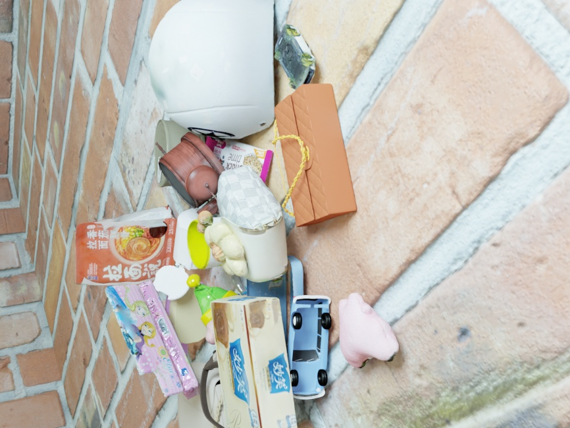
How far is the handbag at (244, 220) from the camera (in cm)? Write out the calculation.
Opposite edges: (246, 165), (247, 279)
Real span: about 16.8 cm
Span in pixels = sqrt((247 - 246)^2 + (279 - 165)^2) = 114 px
Focal length: about 600 px
Distance from the camera = focal length * real span / span in pixels = 600 * 16.8 / 114 = 88.4 cm
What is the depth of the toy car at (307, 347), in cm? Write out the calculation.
Opposite edges: (312, 295), (305, 399)
Real span: about 15.0 cm
Span in pixels = sqrt((312 - 305)^2 + (399 - 295)^2) = 104 px
Distance from the camera = focal length * real span / span in pixels = 600 * 15.0 / 104 = 86.5 cm
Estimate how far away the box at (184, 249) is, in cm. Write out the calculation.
Opposite edges: (199, 213), (168, 297)
Real span: about 16.9 cm
Span in pixels = sqrt((199 - 168)^2 + (297 - 213)^2) = 90 px
Distance from the camera = focal length * real span / span in pixels = 600 * 16.9 / 90 = 112.7 cm
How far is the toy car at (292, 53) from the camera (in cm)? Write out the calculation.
Opposite edges: (281, 31), (310, 82)
Real span: about 8.1 cm
Span in pixels = sqrt((310 - 281)^2 + (82 - 31)^2) = 59 px
Distance from the camera = focal length * real span / span in pixels = 600 * 8.1 / 59 = 82.4 cm
